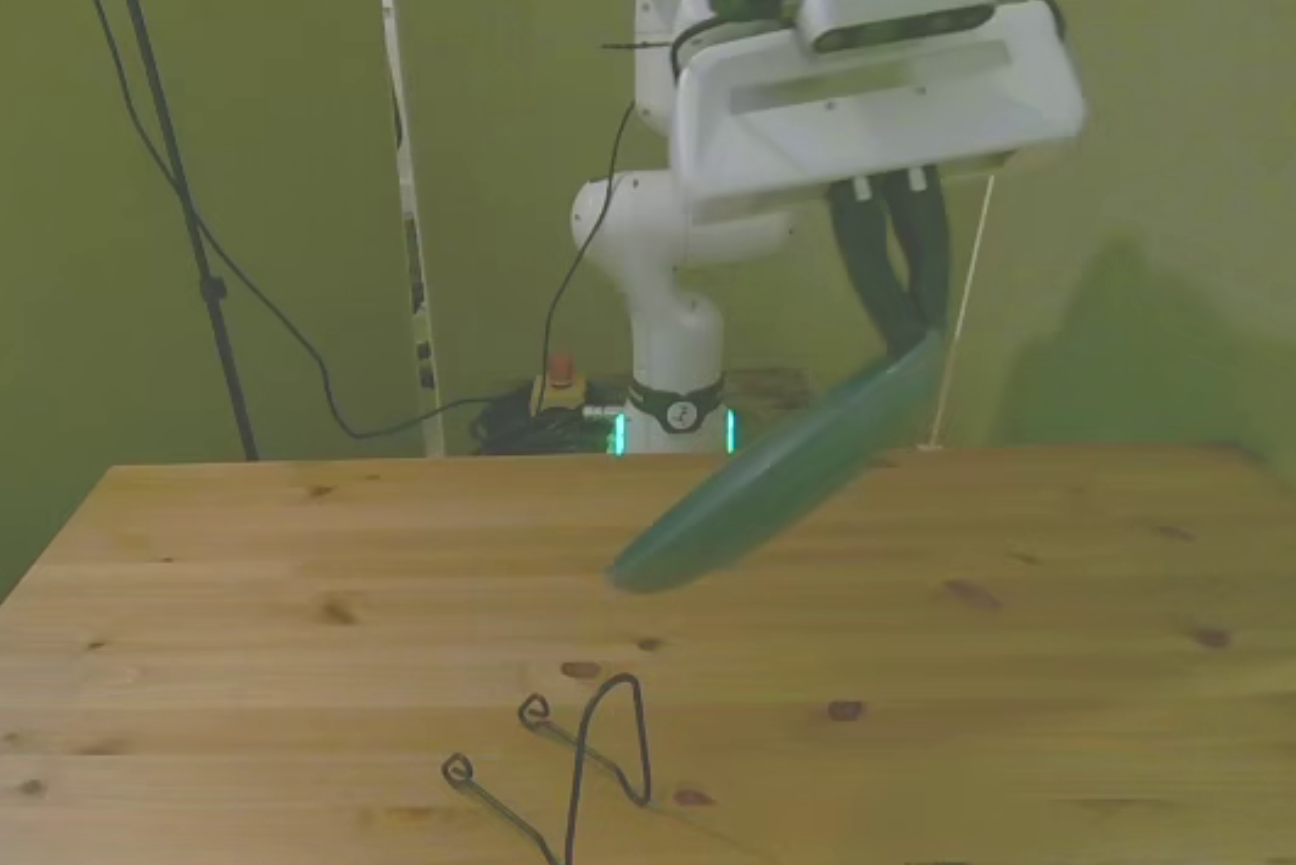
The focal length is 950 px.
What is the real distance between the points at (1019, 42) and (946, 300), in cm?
13.4
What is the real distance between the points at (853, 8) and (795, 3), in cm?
2.7
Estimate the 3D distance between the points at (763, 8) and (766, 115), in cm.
5.0
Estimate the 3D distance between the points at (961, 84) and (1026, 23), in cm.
4.5
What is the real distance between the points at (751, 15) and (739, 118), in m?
0.049
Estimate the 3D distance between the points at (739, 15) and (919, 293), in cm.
15.9
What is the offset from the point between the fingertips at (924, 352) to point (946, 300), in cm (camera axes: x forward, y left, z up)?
-0.9, -0.7, 2.3
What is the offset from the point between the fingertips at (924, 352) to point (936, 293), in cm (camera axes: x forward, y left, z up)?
-0.8, -0.3, 2.6
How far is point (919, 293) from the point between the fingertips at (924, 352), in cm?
2.8
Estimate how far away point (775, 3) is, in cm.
45.3
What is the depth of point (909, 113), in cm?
45.4
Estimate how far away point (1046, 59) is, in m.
0.454
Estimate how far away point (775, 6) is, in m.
0.454
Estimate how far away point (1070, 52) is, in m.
0.454
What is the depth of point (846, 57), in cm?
46.2
